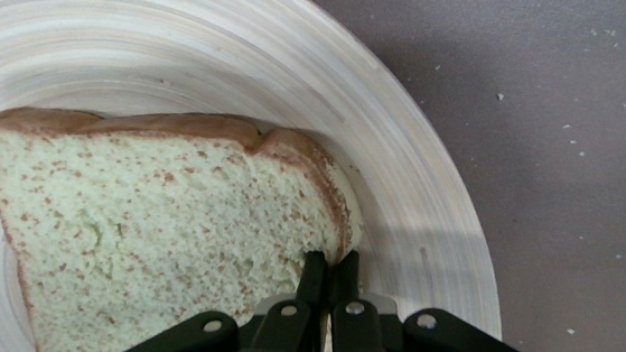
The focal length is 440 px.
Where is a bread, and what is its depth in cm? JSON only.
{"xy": [146, 222], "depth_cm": 15.5}
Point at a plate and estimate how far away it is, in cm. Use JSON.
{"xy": [128, 19], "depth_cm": 15.0}
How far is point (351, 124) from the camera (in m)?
0.152
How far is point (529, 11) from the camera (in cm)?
16.0
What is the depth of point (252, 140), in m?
0.151
